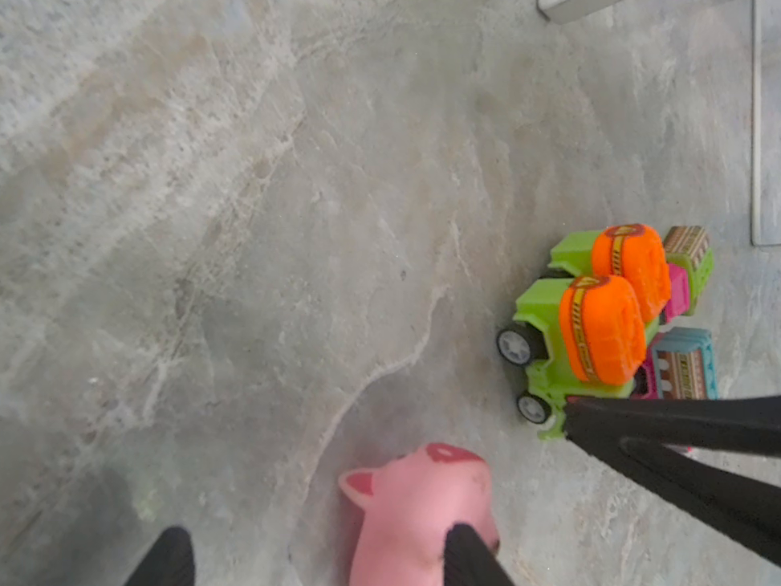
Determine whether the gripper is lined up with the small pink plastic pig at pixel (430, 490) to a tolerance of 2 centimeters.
no
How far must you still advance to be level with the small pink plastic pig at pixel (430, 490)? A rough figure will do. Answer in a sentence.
The approach-axis offset between the TCP and the small pink plastic pig at pixel (430, 490) is 1 inch.
